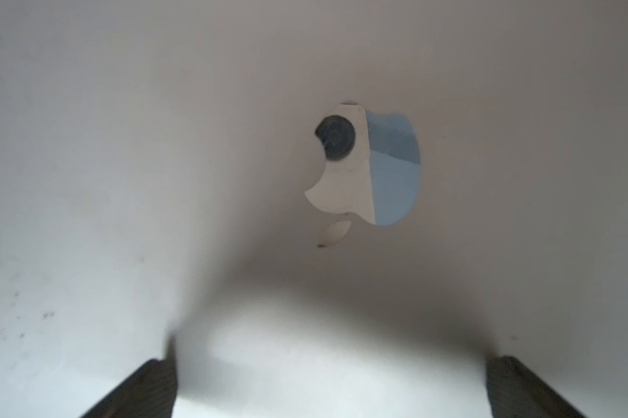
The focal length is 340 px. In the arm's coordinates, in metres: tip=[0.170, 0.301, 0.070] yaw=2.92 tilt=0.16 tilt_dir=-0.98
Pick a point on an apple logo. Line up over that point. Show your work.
Apple logo: pixel (363, 166)
Where the gripper would land: (338, 346)
Gap right in the image ≈ 0.006 m
Gap up in the image ≈ 0.053 m
Image right, in the arm's axes = (cos(yaw), sin(yaw)) = (cos(2.92), sin(2.92)) = (-0.976, 0.220)
Image up, in the arm's axes = (-sin(yaw), cos(yaw)) = (-0.220, -0.976)
Move = gap right * image right + gap up * image up = 0.006 * (-0.976, 0.220) + 0.053 * (-0.220, -0.976) = (-0.018, -0.050) m
New position = tip + move = (0.170, 0.301) + (-0.018, -0.050) = (0.152, 0.251) m
Length of the move = sqrt((-0.018)^2 + (-0.050)^2) = 0.053 m
Lined up before moving (within 0.02 m)? 0.053 >= 0.02, so no
